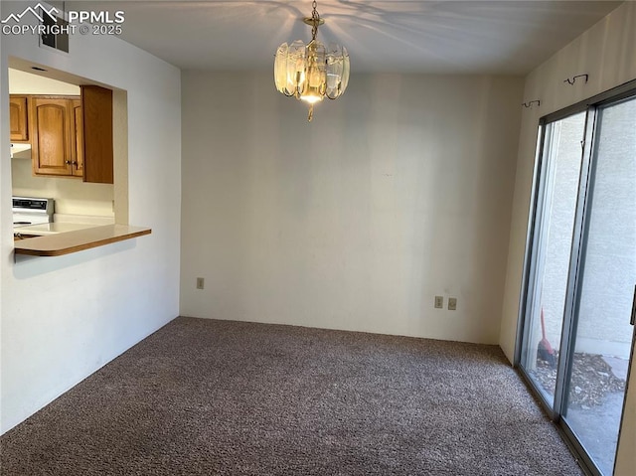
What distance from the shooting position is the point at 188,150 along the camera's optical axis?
4379 millimetres

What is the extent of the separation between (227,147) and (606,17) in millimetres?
3089

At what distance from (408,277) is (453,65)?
6.17 ft

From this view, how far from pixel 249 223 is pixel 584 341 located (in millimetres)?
2932

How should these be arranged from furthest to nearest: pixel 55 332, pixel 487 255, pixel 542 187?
1. pixel 487 255
2. pixel 542 187
3. pixel 55 332

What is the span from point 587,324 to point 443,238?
5.64 ft

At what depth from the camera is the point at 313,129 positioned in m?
4.20

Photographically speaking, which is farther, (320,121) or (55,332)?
(320,121)

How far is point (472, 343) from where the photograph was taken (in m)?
4.22

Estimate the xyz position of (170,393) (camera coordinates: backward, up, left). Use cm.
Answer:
(-302, -104, 99)

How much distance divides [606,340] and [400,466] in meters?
1.26

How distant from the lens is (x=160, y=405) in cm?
285

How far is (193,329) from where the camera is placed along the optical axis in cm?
423

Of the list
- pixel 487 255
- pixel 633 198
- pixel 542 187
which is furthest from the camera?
pixel 487 255

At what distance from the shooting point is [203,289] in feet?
15.0

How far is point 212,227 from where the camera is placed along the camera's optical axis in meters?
4.45

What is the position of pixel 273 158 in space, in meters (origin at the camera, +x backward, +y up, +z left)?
(-4.27, 0.75, 0.42)

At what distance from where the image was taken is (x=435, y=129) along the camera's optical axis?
13.3ft

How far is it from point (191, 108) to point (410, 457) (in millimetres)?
3517

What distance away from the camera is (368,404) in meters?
2.99

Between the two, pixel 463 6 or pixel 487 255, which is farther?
pixel 487 255

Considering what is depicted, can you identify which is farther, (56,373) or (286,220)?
(286,220)

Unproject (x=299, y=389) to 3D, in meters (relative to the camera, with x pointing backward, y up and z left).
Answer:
(-3.16, -1.06, 0.13)
